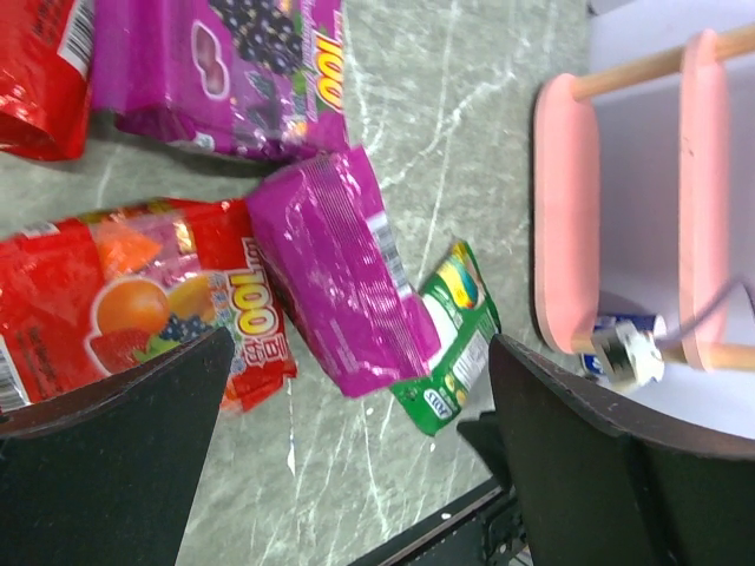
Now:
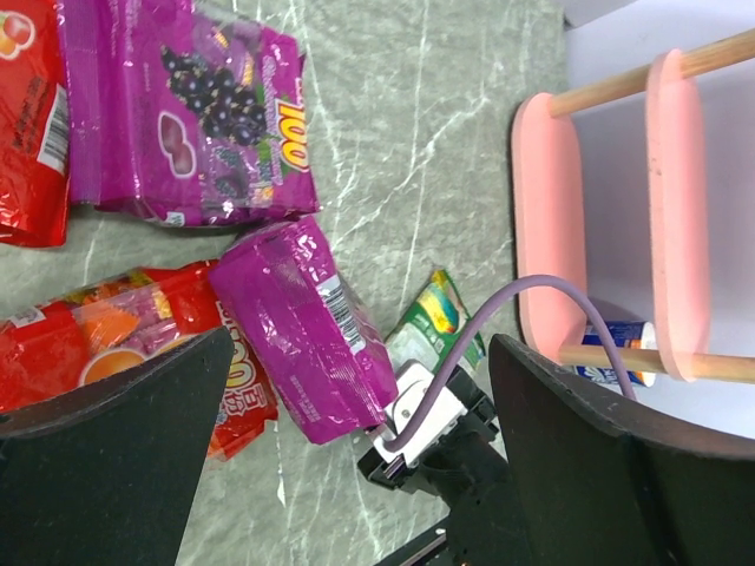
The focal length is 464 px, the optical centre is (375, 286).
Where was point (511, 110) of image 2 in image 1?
[534, 89]
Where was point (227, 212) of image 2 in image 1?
[258, 142]
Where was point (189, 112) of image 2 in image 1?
[224, 29]
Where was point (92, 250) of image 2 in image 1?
[108, 176]
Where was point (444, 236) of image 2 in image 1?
[465, 208]
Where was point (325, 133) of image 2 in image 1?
[353, 85]
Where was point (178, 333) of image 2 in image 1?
[200, 268]
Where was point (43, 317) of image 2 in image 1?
[56, 231]
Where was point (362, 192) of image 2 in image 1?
[388, 152]
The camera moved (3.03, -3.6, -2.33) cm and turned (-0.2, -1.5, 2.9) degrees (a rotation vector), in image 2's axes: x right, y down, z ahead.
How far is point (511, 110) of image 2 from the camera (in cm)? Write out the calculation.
Match in image 1: (534, 89)
Lens distortion: small
Corrected for the turn = (534, 89) rotated by (0.2, 1.5, -2.9) degrees = (538, 77)
Disparity in y = 77 - 110 = -33 px
Pixels from centre = 77 - 286 = -209 px
Depth = (focal length × move down - pixels from centre × move ahead) / disparity = (464 × (-3.6) - (-209) × (-2.33)) / (-33) = (-1670.4 - 486.97) / (-33) = -2157.37 / (-33) = 65.4 cm
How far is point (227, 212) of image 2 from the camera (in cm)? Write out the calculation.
Match in image 1: (258, 142)
Lens distortion: small
Corrected for the turn = (258, 142) rotated by (0.2, 1.5, -2.9) degrees = (264, 147)
Disparity in y = 147 - 212 = -65 px
Pixels from centre = 147 - 286 = -139 px
Depth = (focal length × move down - pixels from centre × move ahead) / disparity = (464 × (-3.6) - (-139) × (-2.33)) / (-65) = (-1670.4 - 323.87) / (-65) = -1994.27 / (-65) = 30.7 cm
